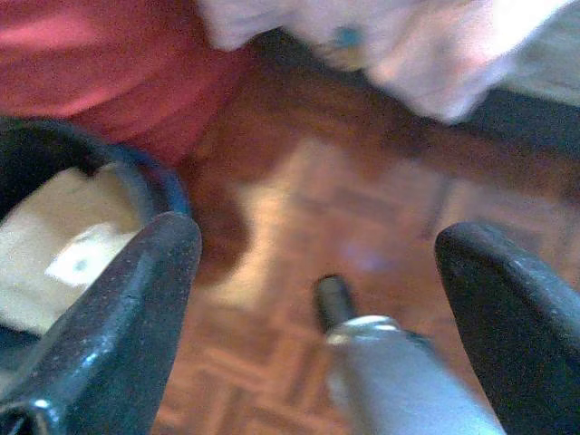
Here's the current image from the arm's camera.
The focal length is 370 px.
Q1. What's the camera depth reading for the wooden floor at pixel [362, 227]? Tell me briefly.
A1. I'd estimate 25.6 inches.

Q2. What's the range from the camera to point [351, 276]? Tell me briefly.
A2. The depth is 25.5 inches.

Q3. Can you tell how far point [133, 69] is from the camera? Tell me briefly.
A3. About 17.5 inches from the camera.

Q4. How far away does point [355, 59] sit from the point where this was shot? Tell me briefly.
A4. Its depth is about 17.2 inches.

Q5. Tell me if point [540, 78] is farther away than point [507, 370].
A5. yes

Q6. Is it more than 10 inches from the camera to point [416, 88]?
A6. yes

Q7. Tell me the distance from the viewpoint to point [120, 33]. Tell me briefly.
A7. Depth: 15.9 inches.

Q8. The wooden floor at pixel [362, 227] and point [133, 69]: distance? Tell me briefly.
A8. Close to 16.9 inches.

